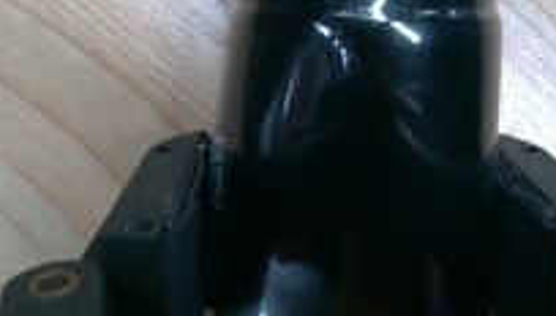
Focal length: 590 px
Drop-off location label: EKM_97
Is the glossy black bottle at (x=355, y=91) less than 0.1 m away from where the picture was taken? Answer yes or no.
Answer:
Yes
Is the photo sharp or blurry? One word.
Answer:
Blurry
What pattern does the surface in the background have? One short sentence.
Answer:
It has a light wood-grain pattern with curving lines.
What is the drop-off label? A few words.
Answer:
The label is EKM_97.
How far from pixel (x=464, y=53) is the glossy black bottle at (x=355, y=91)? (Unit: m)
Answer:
0.015 m
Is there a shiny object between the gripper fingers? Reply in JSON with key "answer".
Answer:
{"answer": "yes"}
